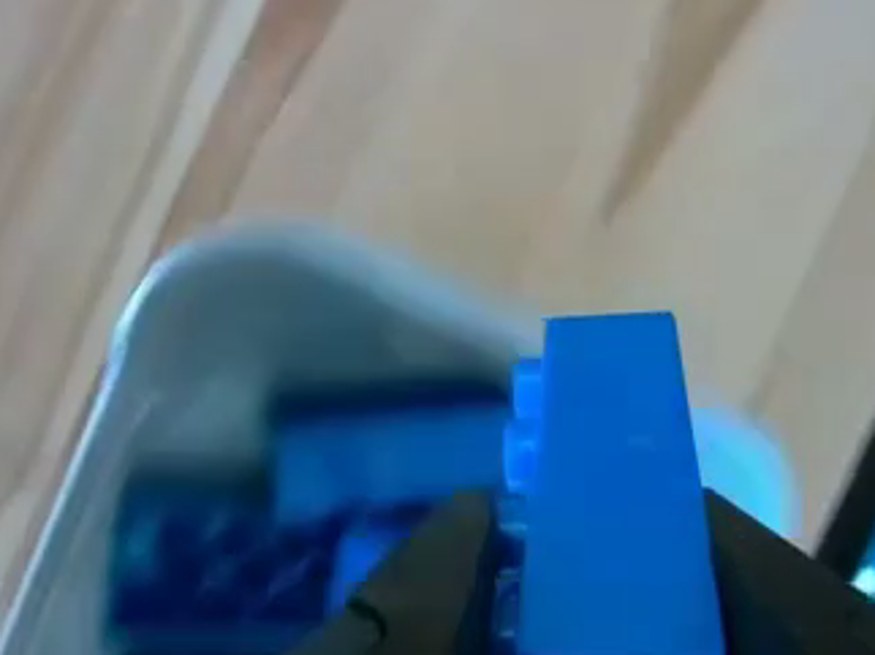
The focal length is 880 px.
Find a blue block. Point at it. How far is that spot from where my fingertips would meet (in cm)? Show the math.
Where the fingertips would meet: at (585, 536), depth: about 11.0 cm
Blue block: at (620, 648), depth: about 8.1 cm
Forward = object depth - fingertip depth = 8.1 - 11.0 = -2.9 cm
Right of the fingertips: about 0.1 cm
Down from the fingertips: about 0.5 cm
Total distance = sqrt(forward^2 + right^2 + down^2) = sqrt((-2.9)^2 + 0.1^2 + 0.5^2) = 2.9 cm
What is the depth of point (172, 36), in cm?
21.3
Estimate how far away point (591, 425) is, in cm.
10.9
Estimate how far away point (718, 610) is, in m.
0.081
